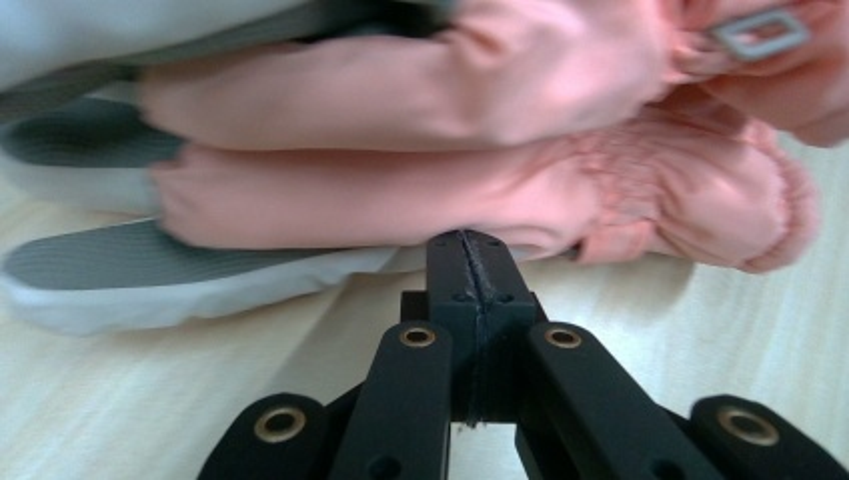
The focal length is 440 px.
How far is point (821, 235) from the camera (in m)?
0.17
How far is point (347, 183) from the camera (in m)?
0.10
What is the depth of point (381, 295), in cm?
13.3
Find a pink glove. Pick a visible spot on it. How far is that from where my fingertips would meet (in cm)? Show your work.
Where the fingertips would meet: pixel (461, 269), depth ~ 11.4 cm
Pink glove: pixel (673, 185), depth ~ 12.0 cm
Forward = object depth - fingertip depth = 12.0 - 11.4 = 0.6 cm
Right of the fingertips ~ 5.9 cm
Down from the fingertips ~ -2.3 cm
Distance = sqrt(forward**2 + right**2 + down**2) = sqrt(0.6**2 + 5.9**2 + (-2.3)**2) = 6.4 cm
